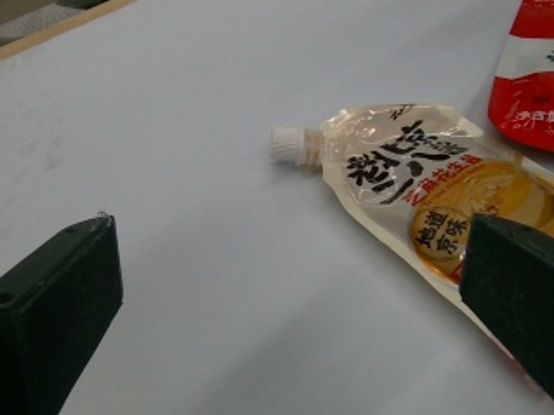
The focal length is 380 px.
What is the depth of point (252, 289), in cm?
16.9
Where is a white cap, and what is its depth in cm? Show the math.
Position in the image: (287, 138)
Edges: (271, 144), (303, 144)
Size in pixels = 303 - 271 = 32 px
Actual size ~ 1.6 cm
Distance = focal length * actual size / size in pixels = 380 * 1.6 / 32 = 19.0 cm
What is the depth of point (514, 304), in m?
0.078
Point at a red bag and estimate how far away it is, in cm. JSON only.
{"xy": [553, 110], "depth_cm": 17.8}
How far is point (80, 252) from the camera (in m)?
0.077
